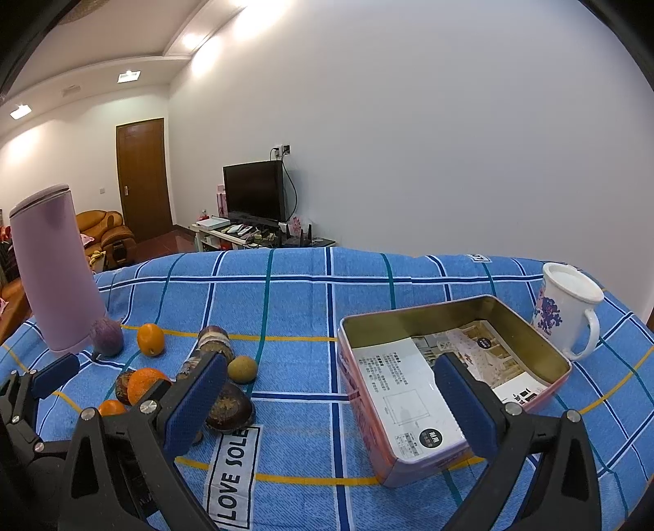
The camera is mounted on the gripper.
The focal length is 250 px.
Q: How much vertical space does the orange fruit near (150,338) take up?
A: Approx. 3.0 cm.
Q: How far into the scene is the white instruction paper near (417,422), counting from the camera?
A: Approx. 17.5 cm.
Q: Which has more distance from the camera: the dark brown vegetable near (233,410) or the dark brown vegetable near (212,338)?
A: The dark brown vegetable near (212,338).
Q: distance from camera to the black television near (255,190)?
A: Approx. 177.4 cm.
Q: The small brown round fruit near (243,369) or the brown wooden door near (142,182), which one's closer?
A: The small brown round fruit.
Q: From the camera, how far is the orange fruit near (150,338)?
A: Approx. 22.9 cm.
